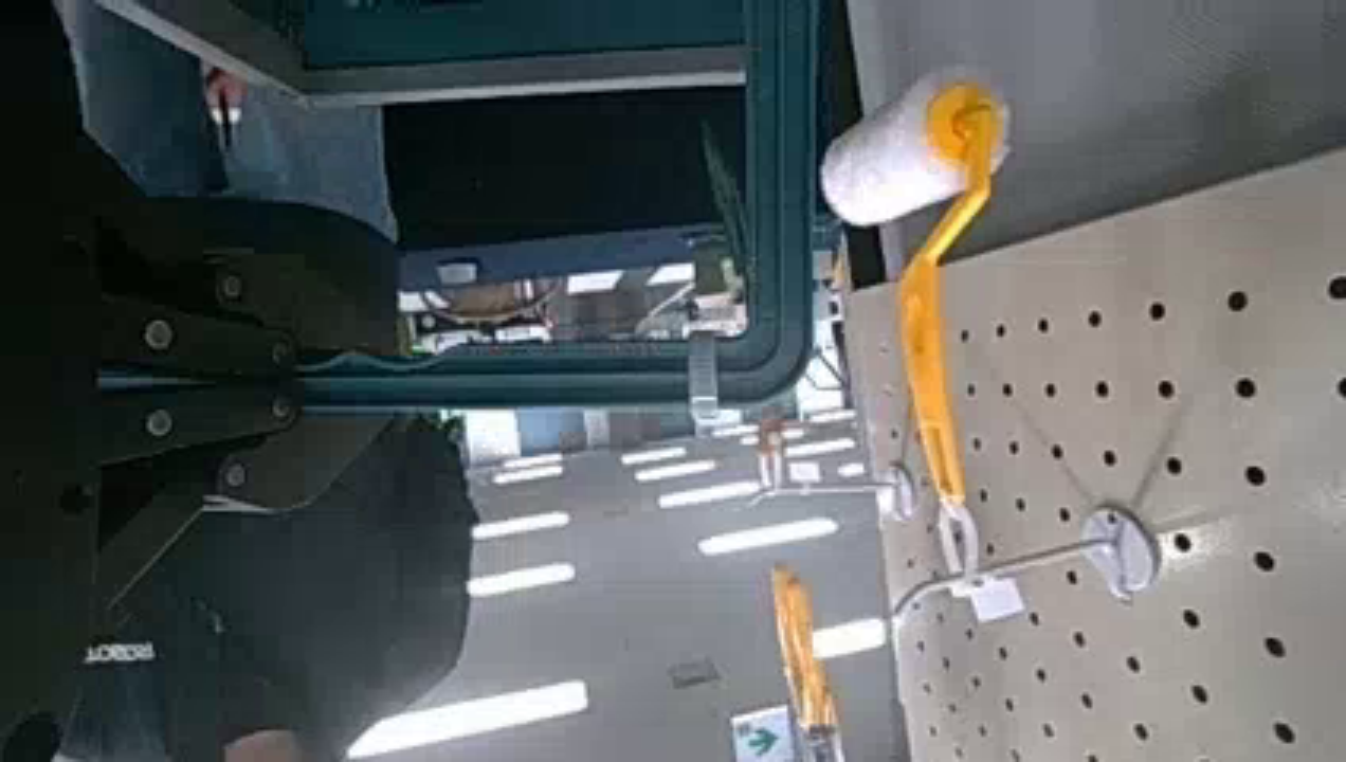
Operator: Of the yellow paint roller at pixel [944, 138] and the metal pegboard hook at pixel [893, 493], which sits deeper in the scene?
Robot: The metal pegboard hook.
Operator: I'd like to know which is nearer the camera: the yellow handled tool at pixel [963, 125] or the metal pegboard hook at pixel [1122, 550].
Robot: The yellow handled tool.
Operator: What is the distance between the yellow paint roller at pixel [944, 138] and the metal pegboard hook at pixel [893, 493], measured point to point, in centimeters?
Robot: About 27.7 cm.
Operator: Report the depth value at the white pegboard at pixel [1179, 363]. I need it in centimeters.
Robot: About 24.7 cm.
